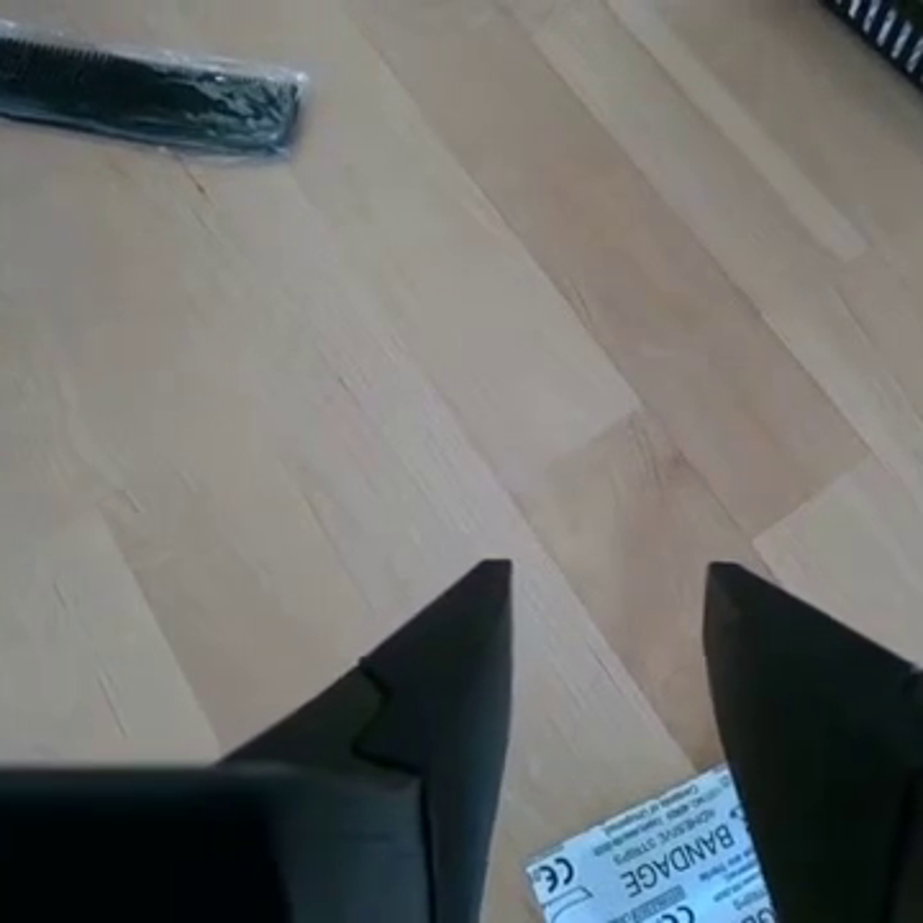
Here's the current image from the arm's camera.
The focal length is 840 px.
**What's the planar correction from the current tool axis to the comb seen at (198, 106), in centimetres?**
11.9cm to the left and 6.8cm up

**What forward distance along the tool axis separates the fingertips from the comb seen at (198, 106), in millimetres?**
About 190mm

